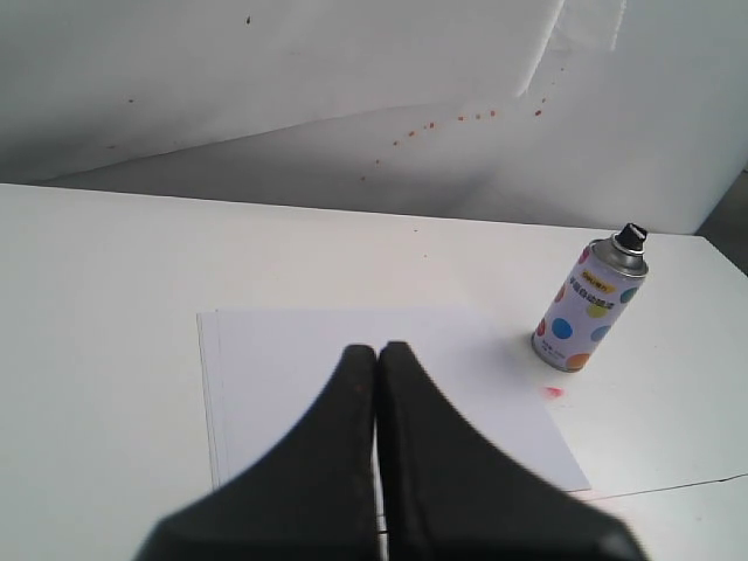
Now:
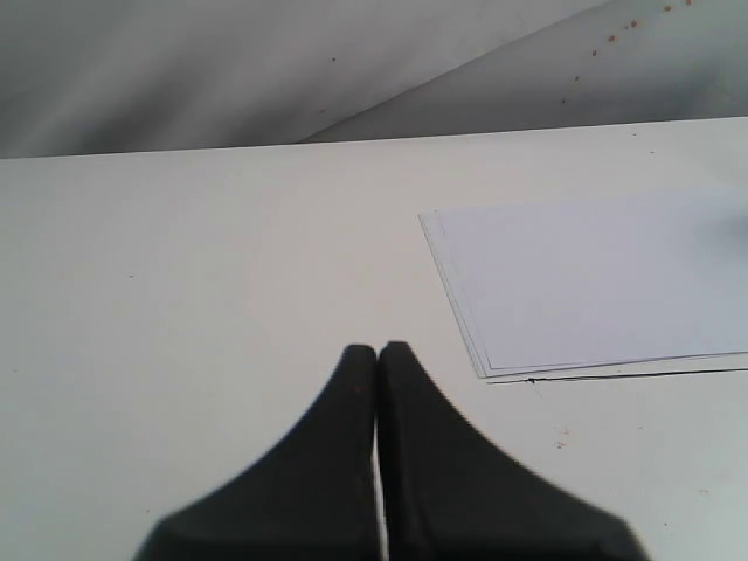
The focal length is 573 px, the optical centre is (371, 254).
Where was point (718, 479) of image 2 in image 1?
out of view
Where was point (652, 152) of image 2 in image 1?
[426, 256]
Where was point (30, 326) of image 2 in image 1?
out of view
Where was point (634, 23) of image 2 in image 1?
[432, 125]
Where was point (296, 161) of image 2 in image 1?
[69, 218]
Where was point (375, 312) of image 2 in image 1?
[127, 449]
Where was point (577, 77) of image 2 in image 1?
[378, 160]
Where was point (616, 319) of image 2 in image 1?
hidden
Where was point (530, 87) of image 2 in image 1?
[334, 161]
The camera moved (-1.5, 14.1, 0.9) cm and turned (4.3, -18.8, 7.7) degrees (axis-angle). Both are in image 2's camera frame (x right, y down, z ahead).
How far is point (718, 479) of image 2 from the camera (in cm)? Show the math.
Match in image 1: out of view, so can't triangulate
Estimated depth ≈ 31.0 cm
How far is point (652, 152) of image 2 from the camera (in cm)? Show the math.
Match in image 1: (426, 256)
Lens distortion: small
With the camera's turn undone = (426, 256) rotated by (-4.3, 18.8, -7.7) degrees = (632, 280)
Disparity in y = 280 - 152 = 128 px
Pixels from centre = 280 - 254 = 26 px
Depth = (focal length × move down - pixels from centre × move ahead) / disparity = (573 × 14.1 - 26 × 0.9) / 128 = (8079.3 - 23.4) / 128 = 8055.9 / 128 = 62.9 cm
